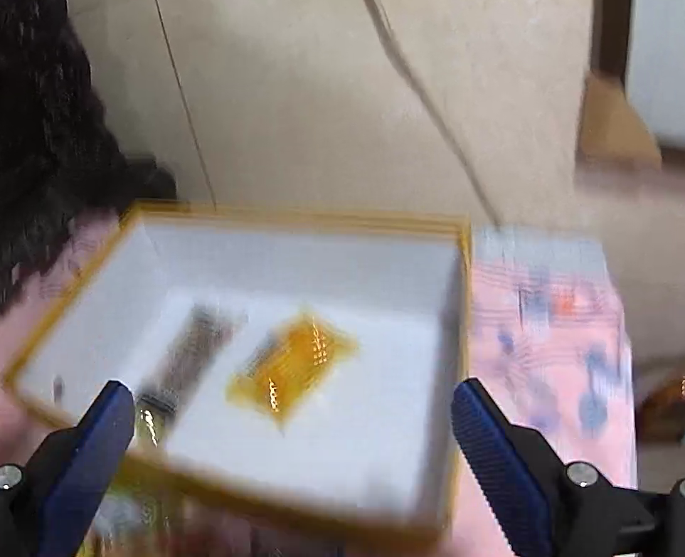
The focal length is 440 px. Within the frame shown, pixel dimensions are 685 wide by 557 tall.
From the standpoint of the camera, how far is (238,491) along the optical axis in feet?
0.65

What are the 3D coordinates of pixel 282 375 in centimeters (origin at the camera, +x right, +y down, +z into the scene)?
(-4.9, 8.1, 35.4)

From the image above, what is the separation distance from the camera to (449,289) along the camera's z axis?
377 mm

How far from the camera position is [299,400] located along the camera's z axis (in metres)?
0.37

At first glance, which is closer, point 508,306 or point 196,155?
point 508,306

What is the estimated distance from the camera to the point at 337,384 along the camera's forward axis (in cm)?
37.7

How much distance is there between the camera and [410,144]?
1.556 feet

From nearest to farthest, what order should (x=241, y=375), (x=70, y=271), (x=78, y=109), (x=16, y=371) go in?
1. (x=16, y=371)
2. (x=241, y=375)
3. (x=78, y=109)
4. (x=70, y=271)

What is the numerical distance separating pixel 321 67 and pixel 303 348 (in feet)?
0.97

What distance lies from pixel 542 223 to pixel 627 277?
0.528 ft

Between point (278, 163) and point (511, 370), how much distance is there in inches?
14.41

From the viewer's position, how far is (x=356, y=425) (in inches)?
13.62

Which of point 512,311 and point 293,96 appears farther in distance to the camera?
point 293,96

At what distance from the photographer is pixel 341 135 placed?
487 mm

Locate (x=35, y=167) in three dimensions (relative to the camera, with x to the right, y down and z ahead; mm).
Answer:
(-429, -157, 492)

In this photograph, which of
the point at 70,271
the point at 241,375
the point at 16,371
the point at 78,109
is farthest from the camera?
the point at 70,271

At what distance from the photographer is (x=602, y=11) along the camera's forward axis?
0.29 meters

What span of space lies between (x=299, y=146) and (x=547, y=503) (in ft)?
1.63

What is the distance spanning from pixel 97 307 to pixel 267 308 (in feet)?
0.57

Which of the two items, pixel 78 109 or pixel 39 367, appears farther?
pixel 78 109

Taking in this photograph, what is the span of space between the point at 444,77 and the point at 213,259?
30.2 centimetres

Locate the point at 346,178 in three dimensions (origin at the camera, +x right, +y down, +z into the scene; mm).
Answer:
(6, -122, 528)

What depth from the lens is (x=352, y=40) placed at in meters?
0.40
